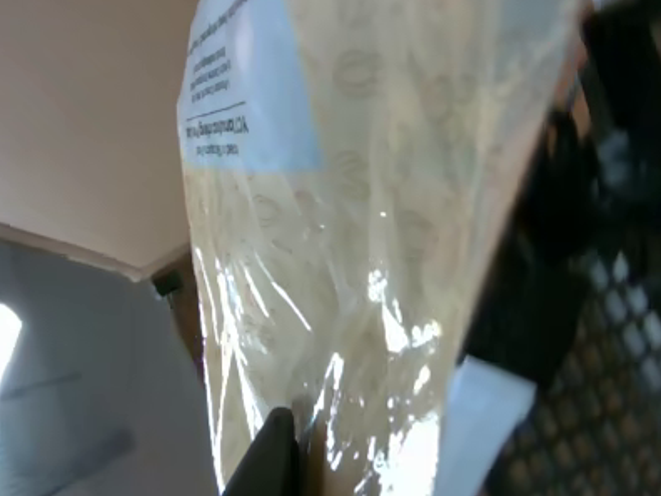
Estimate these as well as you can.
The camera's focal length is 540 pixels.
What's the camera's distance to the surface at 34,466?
84.2 inches.
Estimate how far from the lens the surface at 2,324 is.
76.1 inches.
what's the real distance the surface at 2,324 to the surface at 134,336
31.3 inches.
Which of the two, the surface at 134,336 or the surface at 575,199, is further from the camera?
The surface at 134,336.
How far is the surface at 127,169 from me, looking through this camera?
31.2 inches.
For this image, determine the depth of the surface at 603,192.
11.0 inches.
